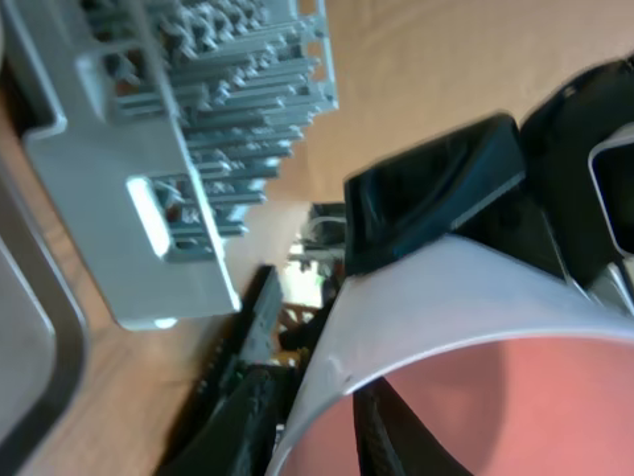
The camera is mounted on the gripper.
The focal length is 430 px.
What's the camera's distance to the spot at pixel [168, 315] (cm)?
The camera is 31.3 cm from the spot at pixel [168, 315].
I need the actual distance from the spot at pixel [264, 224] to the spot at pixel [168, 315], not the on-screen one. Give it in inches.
Somewhere around 13.3 in.
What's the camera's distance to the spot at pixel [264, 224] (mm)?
Somewhere near 641 mm.
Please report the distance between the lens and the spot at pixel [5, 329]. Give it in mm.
Looks like 233 mm.
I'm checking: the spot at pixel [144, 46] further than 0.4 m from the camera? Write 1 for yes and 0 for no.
0
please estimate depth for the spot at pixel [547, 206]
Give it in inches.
It's about 6.2 in away.
